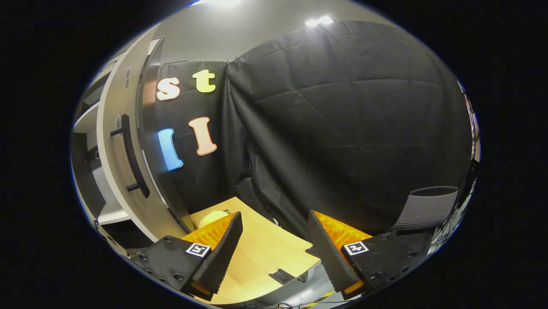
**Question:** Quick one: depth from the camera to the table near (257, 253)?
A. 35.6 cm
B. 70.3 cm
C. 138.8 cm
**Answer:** A.

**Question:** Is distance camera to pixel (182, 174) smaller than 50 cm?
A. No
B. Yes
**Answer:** A.

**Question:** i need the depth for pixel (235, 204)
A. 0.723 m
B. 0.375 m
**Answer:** A.

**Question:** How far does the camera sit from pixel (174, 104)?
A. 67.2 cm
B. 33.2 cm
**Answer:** A.

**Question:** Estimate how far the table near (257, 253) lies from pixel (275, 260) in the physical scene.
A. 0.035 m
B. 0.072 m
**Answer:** B.

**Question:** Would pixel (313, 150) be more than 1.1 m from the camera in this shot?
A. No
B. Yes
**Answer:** A.

